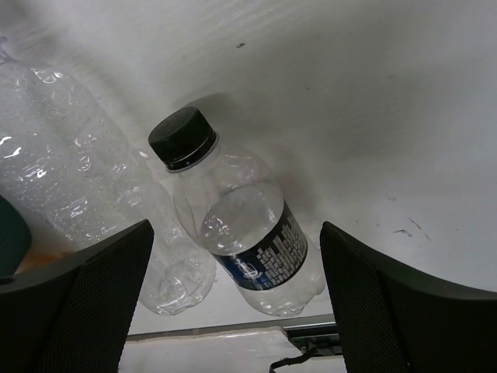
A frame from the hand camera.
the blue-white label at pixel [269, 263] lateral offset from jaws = 2 cm right
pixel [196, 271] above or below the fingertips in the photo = below
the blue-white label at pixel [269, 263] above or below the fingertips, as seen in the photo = below
